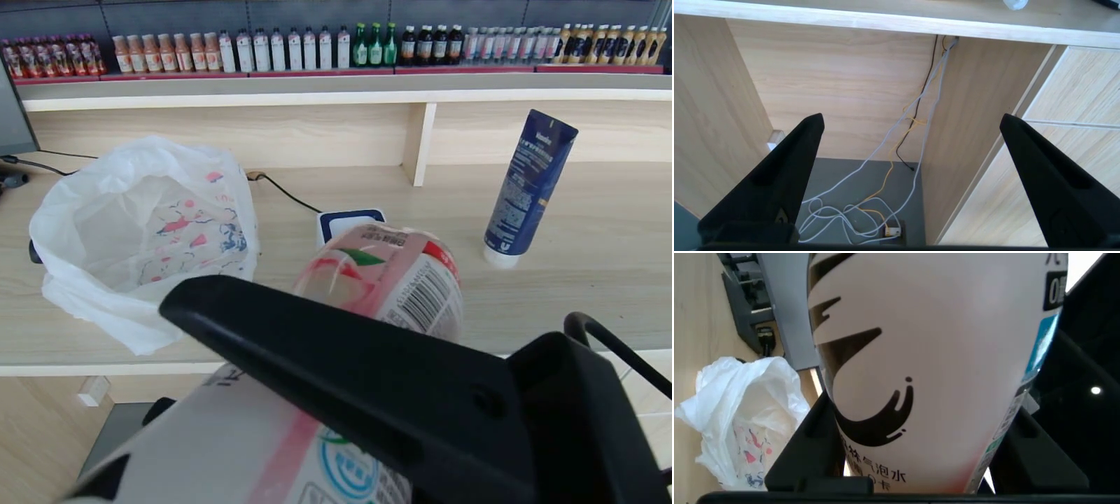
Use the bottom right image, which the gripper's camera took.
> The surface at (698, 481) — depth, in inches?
11
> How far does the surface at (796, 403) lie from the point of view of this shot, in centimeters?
50
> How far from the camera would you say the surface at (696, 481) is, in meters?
0.28
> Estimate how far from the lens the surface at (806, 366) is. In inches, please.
30
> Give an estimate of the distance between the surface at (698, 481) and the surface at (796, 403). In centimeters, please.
23
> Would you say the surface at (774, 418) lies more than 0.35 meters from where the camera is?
Yep.
